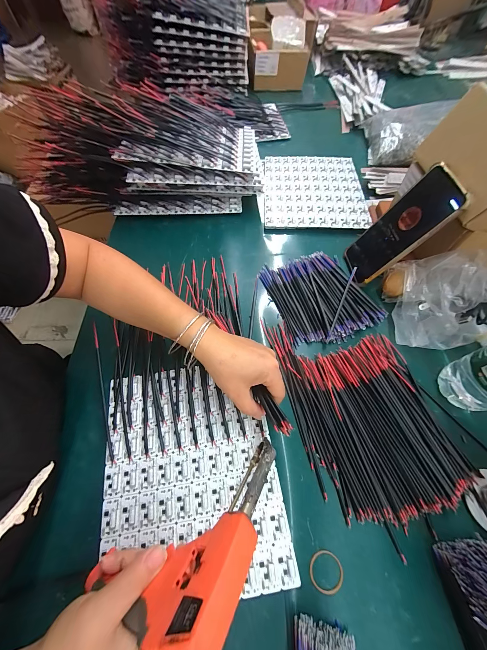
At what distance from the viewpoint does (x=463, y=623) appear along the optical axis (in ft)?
0.713

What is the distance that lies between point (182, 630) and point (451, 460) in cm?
30.3

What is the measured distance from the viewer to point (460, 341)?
36.0cm

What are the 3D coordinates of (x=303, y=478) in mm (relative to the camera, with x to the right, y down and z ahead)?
(70, 179, 284)

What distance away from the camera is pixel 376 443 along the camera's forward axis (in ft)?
0.966

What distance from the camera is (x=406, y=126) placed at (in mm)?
554

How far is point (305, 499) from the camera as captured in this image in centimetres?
27.3

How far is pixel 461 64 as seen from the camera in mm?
818

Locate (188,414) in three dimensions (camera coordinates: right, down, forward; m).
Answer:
(-0.071, 0.118, 0.318)

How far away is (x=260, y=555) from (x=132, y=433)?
194 mm

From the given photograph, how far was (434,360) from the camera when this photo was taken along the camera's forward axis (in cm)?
35.9

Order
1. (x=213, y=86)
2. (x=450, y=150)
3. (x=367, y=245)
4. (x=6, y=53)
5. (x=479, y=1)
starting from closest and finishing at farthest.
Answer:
(x=450, y=150) < (x=367, y=245) < (x=213, y=86) < (x=479, y=1) < (x=6, y=53)

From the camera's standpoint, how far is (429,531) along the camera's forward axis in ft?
0.848

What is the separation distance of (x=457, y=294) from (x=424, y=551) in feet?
0.967

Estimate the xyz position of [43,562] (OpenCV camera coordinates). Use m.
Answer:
(-0.204, 0.243, 0.241)

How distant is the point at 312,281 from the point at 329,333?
98mm

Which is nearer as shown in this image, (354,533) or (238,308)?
(354,533)

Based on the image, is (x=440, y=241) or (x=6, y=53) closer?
(x=440, y=241)

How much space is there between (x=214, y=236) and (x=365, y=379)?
34.5 centimetres

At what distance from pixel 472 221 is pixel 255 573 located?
0.453 metres

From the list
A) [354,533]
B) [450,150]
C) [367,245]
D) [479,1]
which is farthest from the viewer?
[479,1]

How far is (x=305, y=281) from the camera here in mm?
409

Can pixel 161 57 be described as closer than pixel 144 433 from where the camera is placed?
No
